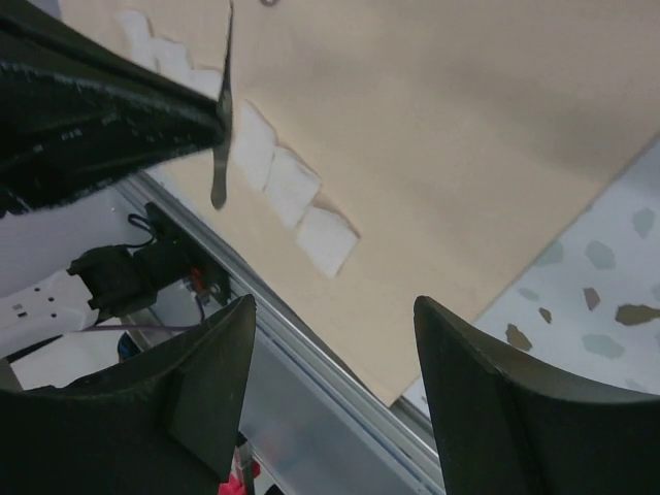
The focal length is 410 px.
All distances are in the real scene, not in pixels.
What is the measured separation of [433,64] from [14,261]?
796mm

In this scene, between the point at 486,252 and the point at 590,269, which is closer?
the point at 590,269

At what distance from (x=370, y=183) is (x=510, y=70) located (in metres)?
0.112

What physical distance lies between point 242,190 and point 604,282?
0.999ft

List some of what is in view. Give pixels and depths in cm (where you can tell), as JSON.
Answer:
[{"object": "gauze", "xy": [289, 186], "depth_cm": 33.1}, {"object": "forceps", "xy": [220, 155]}]

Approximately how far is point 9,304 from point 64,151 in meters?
0.366

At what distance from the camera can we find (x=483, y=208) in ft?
0.723

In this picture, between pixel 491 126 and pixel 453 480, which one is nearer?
pixel 453 480

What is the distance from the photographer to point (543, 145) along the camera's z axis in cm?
18.3

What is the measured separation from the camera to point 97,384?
6.9 cm

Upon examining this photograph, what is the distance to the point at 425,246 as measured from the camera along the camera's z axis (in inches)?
10.31

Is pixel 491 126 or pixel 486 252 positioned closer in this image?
pixel 491 126

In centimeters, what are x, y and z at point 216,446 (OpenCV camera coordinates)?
(-3.0, 4.7, 9.9)

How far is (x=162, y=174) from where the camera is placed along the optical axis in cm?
52.4

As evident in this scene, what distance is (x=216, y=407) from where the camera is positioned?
0.323 ft

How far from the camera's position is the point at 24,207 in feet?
0.493

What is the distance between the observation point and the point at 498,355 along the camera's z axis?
88 millimetres

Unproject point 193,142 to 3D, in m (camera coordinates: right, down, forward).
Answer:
(-0.056, -0.043, 0.155)
